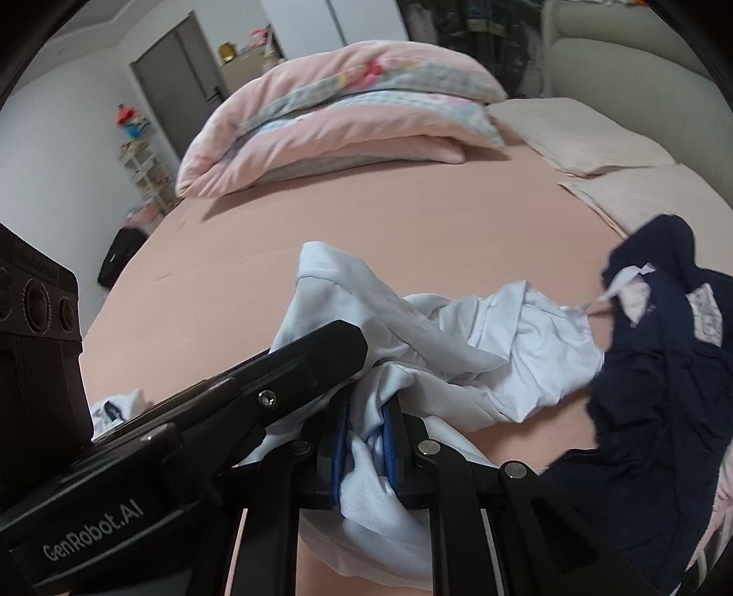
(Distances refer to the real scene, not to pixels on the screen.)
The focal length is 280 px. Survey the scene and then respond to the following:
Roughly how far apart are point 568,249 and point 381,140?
1.545 feet

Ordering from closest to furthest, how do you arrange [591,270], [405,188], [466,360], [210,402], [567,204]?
1. [210,402]
2. [466,360]
3. [591,270]
4. [567,204]
5. [405,188]

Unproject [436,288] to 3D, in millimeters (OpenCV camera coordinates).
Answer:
(90, -36, 353)

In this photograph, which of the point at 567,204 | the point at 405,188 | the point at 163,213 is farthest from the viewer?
the point at 163,213

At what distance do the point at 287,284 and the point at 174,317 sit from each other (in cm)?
28.4

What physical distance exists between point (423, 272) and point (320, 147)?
43.6 centimetres

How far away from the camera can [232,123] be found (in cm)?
56.1

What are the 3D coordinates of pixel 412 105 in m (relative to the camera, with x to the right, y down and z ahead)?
(0.098, -0.450, 0.473)

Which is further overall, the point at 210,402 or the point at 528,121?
the point at 528,121

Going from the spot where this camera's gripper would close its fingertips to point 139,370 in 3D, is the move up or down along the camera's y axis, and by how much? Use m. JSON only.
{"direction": "down", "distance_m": 0.074}

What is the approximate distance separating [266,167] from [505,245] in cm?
61.2

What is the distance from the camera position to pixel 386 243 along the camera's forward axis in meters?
0.437

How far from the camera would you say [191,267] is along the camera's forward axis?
60.1cm

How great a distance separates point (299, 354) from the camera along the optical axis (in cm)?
8.3

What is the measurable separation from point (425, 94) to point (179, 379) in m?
0.762

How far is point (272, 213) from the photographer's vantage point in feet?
2.090

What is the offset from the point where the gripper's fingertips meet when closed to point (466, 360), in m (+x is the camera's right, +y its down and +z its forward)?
(0.055, -0.011, 0.022)

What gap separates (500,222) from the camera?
402 millimetres

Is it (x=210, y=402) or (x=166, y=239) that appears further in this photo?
(x=166, y=239)

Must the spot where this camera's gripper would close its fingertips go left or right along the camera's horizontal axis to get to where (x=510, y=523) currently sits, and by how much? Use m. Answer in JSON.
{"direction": "right", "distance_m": 0.034}

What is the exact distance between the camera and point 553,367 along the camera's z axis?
158mm

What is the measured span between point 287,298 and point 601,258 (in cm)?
49.1

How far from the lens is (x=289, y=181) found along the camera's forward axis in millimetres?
759

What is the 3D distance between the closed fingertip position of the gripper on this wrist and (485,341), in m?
0.082

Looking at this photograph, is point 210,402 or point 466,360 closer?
point 210,402

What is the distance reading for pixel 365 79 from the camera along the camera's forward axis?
1.577 feet

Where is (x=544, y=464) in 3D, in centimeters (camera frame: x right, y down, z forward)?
(16.1, 13.4, 18.9)
